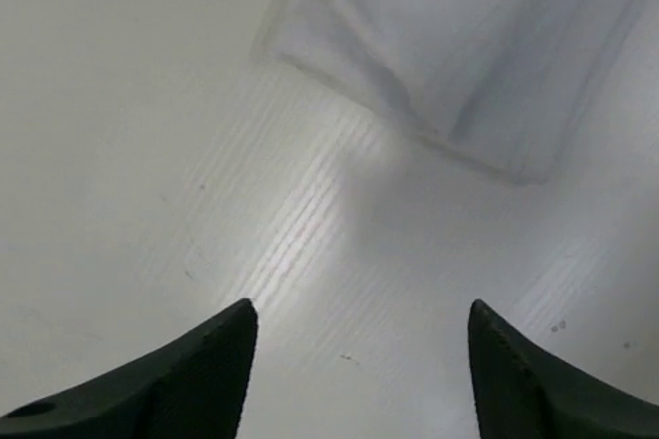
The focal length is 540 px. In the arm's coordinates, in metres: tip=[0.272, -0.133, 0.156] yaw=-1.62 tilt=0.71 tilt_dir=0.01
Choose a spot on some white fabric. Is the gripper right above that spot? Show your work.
White fabric: at (476, 29)
Where the gripper would land: (382, 232)
Offset right in the picture ≈ 0.047 m
Offset up in the picture ≈ 0.104 m
Picture right, in the arm's axes = (cos(yaw), sin(yaw)) = (cos(-1.62), sin(-1.62)) = (-0.049, -0.999)
Picture up, in the arm's axes = (-sin(yaw), cos(yaw)) = (0.999, -0.049)
Move = offset right × picture right + offset up × picture up = 0.047 × (-0.049, -0.999) + 0.104 × (0.999, -0.049) = (0.102, -0.052) m
New position = tip + move = (0.272, -0.133) + (0.102, -0.052) = (0.374, -0.185) m
Length of the move = √(0.102² + (-0.052)²) = 0.114 m
Lined up (within 0.02 m)? 0.114 ≥ 0.02, so no
